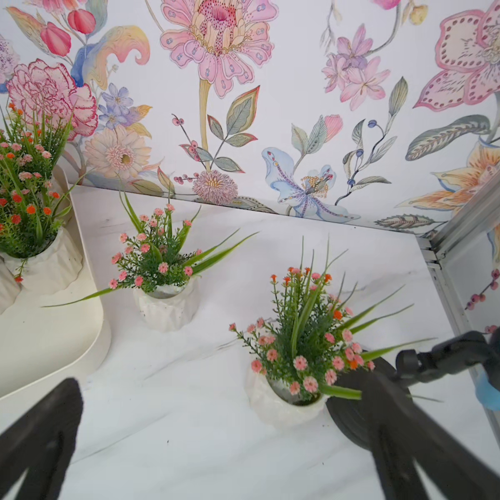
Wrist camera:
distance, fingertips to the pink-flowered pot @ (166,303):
261 millimetres
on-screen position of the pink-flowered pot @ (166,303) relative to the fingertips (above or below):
above
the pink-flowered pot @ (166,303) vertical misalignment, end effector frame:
down by 133 millimetres
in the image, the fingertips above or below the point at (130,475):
above
